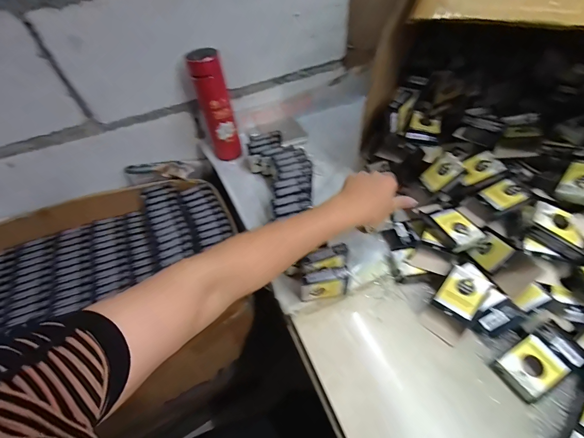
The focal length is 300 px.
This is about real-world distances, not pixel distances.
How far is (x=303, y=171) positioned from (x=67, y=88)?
454 mm

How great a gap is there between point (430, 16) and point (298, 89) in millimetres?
403

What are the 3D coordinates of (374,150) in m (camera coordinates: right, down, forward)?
(0.161, -0.134, 0.578)

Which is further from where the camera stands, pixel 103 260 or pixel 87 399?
pixel 103 260

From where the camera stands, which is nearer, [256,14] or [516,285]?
[516,285]

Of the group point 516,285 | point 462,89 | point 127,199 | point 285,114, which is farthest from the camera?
point 285,114

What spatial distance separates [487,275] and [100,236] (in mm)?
752

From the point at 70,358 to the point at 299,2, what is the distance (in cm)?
75.9

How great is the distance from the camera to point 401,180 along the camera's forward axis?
0.588 metres

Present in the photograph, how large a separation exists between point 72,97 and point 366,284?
0.638 m

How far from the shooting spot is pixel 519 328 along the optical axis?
0.385 metres

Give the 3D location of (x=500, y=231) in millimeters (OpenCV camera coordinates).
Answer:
(325, 19, 462)

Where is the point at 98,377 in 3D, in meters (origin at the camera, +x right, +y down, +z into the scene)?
(-0.144, 0.117, 0.220)

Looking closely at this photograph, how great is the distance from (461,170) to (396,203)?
12.9cm

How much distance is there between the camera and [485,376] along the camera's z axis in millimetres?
376

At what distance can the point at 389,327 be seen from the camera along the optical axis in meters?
0.425

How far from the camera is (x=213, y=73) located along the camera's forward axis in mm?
579

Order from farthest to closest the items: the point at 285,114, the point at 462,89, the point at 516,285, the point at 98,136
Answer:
the point at 285,114, the point at 98,136, the point at 462,89, the point at 516,285

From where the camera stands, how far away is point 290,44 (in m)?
0.735

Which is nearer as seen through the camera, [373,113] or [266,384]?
[373,113]

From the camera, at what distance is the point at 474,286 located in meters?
0.407

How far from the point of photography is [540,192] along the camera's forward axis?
430mm

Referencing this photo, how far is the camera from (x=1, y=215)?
66.2cm
